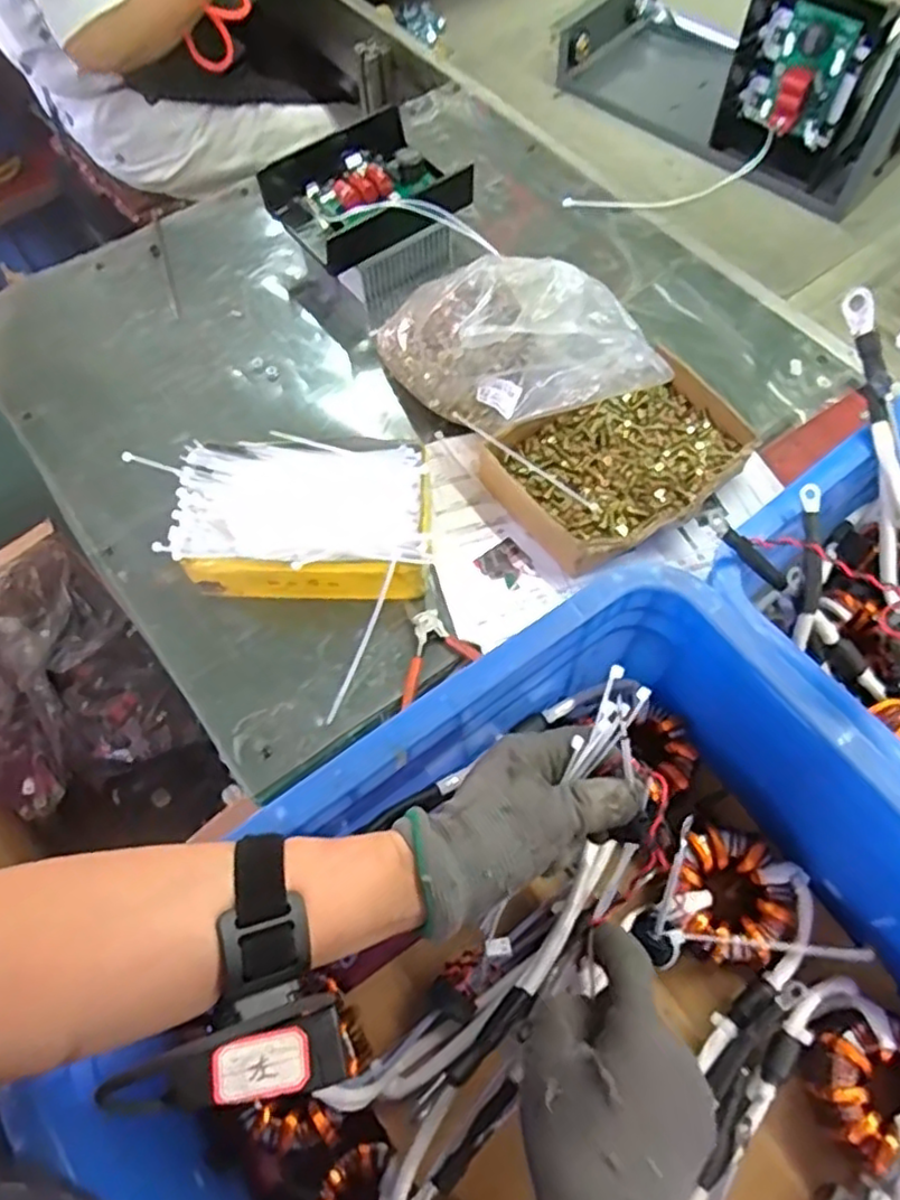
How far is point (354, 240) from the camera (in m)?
0.72
